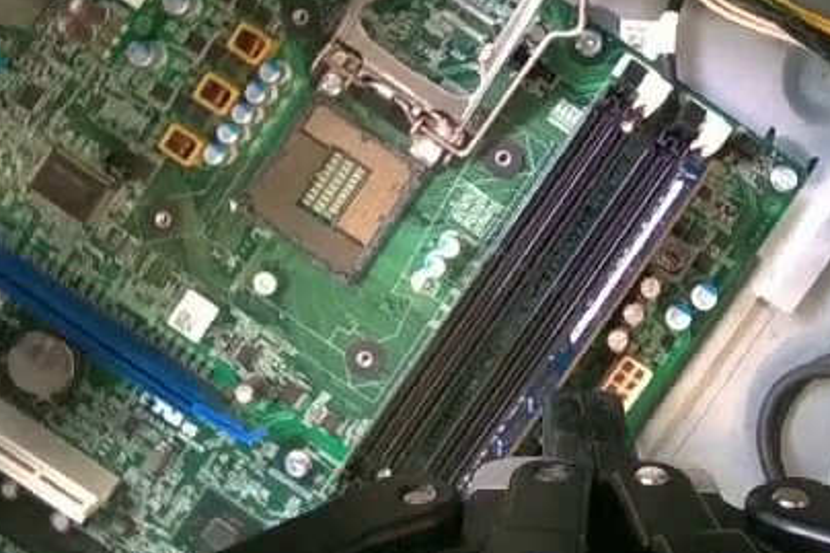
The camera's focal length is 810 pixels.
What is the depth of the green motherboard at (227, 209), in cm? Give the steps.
Physical size ≈ 15.6 cm
Edges: (4, 59), (427, 343)
Size in the image = √((427 - 4)² + (343 - 59)²) = 509 px
Depth = focal length × physical size / size in the image = 810 × 15.6 / 509 = 24.8 cm
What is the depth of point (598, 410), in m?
0.149
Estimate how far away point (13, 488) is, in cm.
23.9
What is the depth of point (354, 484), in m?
0.235
